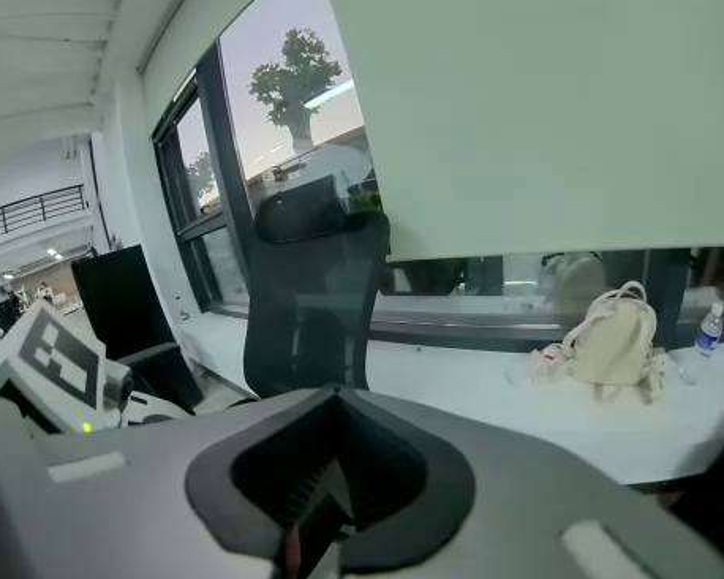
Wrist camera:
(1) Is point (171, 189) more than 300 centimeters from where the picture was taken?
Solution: No
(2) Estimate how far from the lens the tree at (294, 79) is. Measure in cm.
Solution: The photo places the tree at (294, 79) at a depth of 70.3 centimeters.
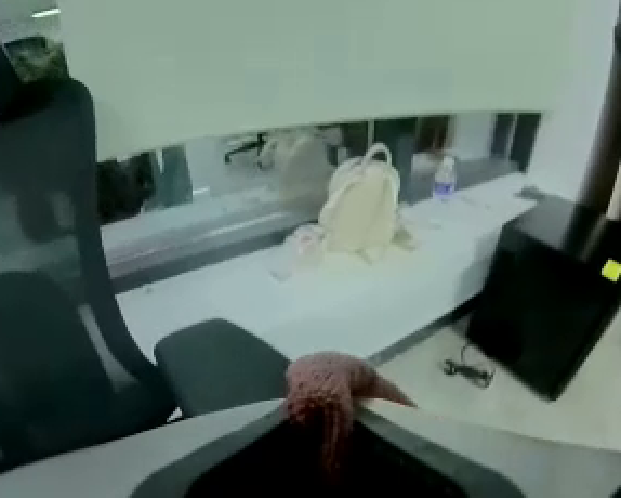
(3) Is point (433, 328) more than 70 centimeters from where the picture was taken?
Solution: Yes
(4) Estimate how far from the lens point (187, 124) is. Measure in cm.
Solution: The photo places point (187, 124) at a depth of 58.4 centimeters.
